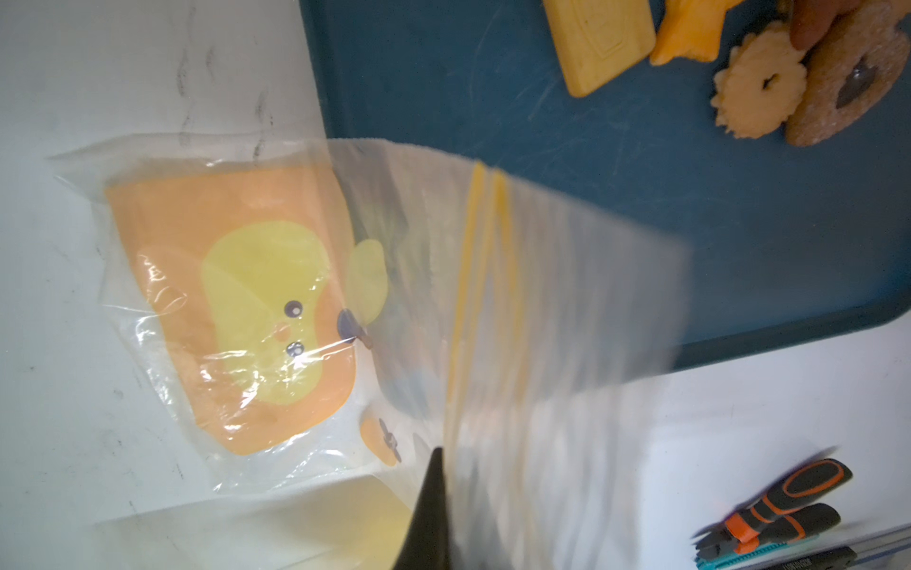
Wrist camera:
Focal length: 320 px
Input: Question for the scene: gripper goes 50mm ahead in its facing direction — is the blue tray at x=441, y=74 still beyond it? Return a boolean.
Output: true
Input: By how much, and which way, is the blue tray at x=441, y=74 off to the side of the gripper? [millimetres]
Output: 5mm left
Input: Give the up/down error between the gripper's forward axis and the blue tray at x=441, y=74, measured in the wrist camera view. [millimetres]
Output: 100mm up
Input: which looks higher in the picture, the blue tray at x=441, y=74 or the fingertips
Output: the blue tray at x=441, y=74
